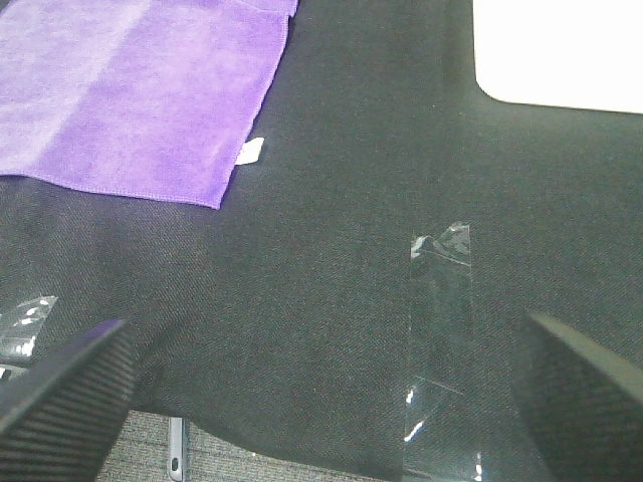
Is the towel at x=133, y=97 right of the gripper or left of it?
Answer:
Left.
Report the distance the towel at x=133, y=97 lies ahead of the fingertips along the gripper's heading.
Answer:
39.8 centimetres.
